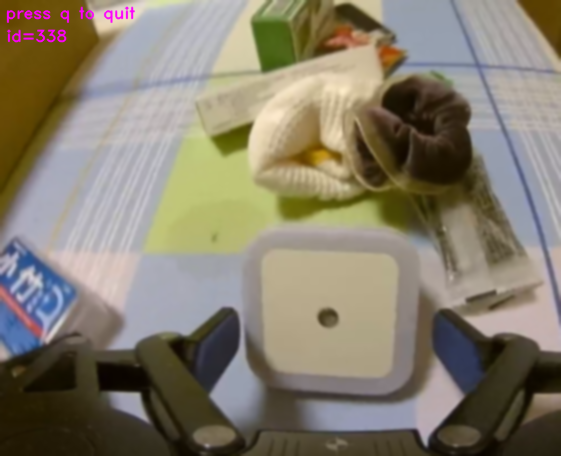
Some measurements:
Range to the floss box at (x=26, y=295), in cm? Relative to the camera, the floss box at (x=26, y=295) sits at a depth of 18.6 cm.
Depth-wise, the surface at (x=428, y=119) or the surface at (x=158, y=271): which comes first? Depth-wise, of the surface at (x=428, y=119) and the surface at (x=158, y=271), the nearer is the surface at (x=428, y=119).
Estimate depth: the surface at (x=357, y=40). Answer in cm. In this image, the depth of the surface at (x=357, y=40) is roughly 30.2 cm.
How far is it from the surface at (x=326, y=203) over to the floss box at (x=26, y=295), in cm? Taking depth into account, the surface at (x=326, y=203) and the floss box at (x=26, y=295) are 17.3 cm apart.
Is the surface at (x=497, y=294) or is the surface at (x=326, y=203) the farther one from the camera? Of the surface at (x=497, y=294) and the surface at (x=326, y=203), the camera is farther from the surface at (x=326, y=203).
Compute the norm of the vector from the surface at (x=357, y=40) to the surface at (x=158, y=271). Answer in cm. The direct distance between the surface at (x=357, y=40) and the surface at (x=158, y=271) works out to 22.7 cm.
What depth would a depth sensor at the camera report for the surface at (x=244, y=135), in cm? The surface at (x=244, y=135) lies at roughly 27.8 cm from the camera.
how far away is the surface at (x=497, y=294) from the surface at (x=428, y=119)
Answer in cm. The Euclidean distance from the surface at (x=428, y=119) to the surface at (x=497, y=294) measures 9.0 cm.
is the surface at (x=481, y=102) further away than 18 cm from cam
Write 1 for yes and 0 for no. 1
